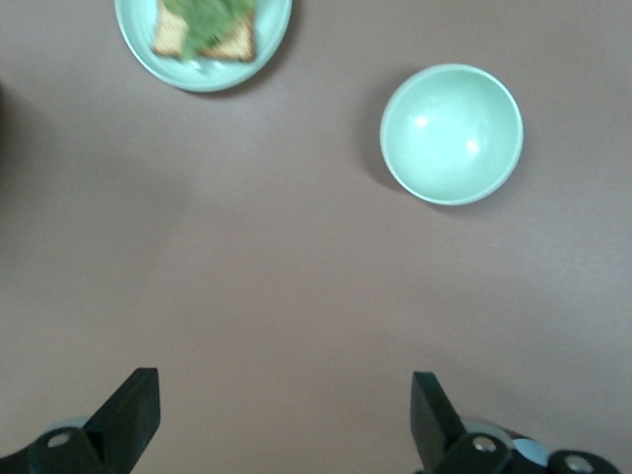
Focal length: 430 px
The spot at pixel (41,297) nearer to the lens than the spot at pixel (430,380)? Return a boolean.

false

Depth to the spot at pixel (93,113), please.

51.6 centimeters

What is the depth value of the spot at pixel (43,228)?

54.1 centimeters

For this image, determine the depth of the spot at pixel (255,111).

49.3 centimeters

How far away does the spot at pixel (181,232) sit from the point where this was shot?

52.0 centimeters

What distance is the spot at pixel (296,123) from the camera at?

49.0 centimeters

